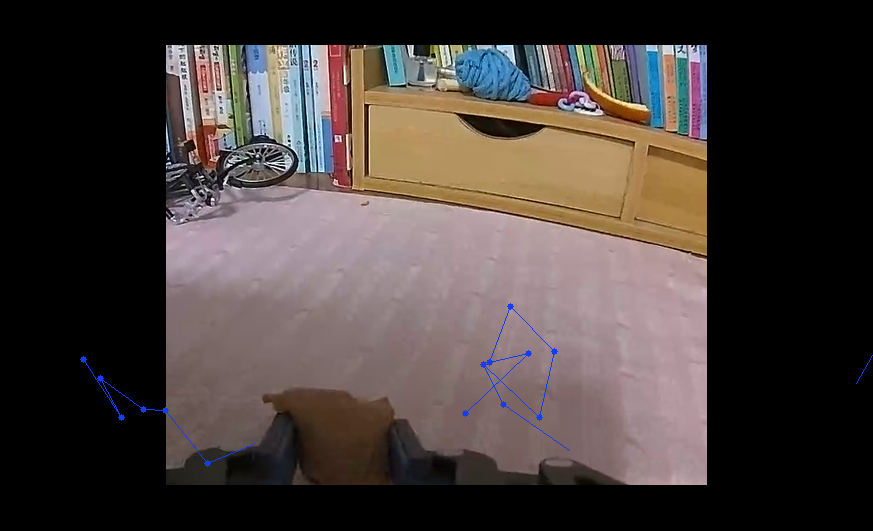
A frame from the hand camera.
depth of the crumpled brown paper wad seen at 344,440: 121 mm
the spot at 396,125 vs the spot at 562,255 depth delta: 78 mm
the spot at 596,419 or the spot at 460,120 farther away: The spot at 460,120
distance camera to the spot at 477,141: 424 mm
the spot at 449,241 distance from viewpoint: 362 mm
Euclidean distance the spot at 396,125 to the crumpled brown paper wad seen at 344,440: 355 mm
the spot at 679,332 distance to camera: 279 mm
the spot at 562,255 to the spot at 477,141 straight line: 132 mm
